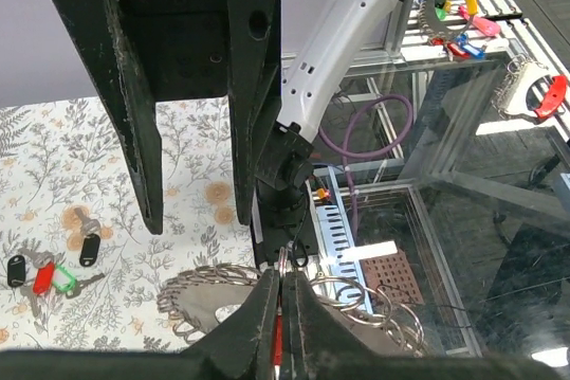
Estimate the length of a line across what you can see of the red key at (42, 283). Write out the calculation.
Physical size ≈ 4.2 cm
Edge pixels: (39, 295), (48, 263)
Apparent size = √((48 − 39)² + (295 − 263)²) = 33 px
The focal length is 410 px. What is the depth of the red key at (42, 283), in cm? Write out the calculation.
Depth = focal length × physical size / apparent size = 410 × 4.2 / 33 = 52.2 cm
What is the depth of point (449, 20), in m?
0.793
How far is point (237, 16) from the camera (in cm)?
14.7
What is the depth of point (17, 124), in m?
0.667
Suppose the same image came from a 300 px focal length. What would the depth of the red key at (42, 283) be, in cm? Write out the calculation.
Depth = focal length × physical size / apparent size = 300 × 4.2 / 33 = 38.2 cm
